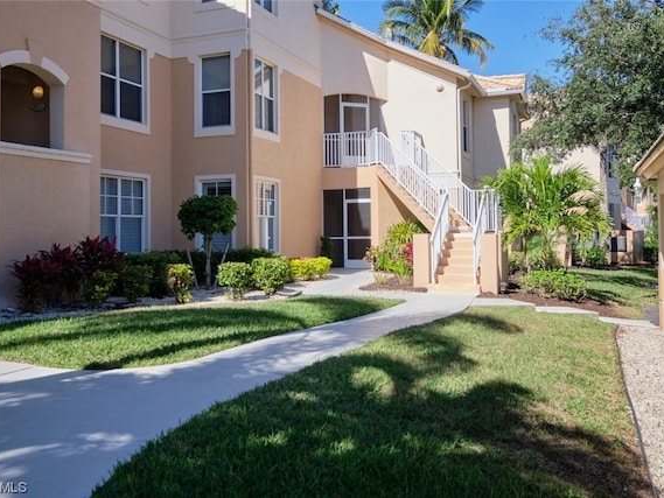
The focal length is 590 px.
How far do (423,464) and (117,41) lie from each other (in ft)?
45.0

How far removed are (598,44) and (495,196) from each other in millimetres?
4520

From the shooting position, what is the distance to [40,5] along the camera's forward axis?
36.1 feet

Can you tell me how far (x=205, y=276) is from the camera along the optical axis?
1435 centimetres

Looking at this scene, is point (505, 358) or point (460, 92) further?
point (460, 92)

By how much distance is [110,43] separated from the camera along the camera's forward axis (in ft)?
46.9

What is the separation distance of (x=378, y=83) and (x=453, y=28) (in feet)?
48.7

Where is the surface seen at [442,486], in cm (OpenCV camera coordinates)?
(68, 147, 363)

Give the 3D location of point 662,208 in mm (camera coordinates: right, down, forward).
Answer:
(5785, -716, 10346)

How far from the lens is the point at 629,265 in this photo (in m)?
27.3

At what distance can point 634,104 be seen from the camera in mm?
14654

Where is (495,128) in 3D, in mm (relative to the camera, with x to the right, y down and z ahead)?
(6821, -5021, 24559)

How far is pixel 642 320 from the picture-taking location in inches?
461

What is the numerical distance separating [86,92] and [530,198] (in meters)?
9.87

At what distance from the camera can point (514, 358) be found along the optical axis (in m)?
7.14

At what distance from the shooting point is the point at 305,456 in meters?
3.93

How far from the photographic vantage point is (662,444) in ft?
16.1

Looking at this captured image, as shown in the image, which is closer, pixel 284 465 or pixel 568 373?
pixel 284 465

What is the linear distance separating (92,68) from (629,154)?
13.0 m

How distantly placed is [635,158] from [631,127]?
1303 millimetres

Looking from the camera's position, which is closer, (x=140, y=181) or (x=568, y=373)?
(x=568, y=373)

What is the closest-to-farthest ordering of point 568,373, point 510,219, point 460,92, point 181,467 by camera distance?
point 181,467
point 568,373
point 510,219
point 460,92

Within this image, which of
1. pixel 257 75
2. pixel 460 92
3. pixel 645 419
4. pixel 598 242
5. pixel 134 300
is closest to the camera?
pixel 645 419
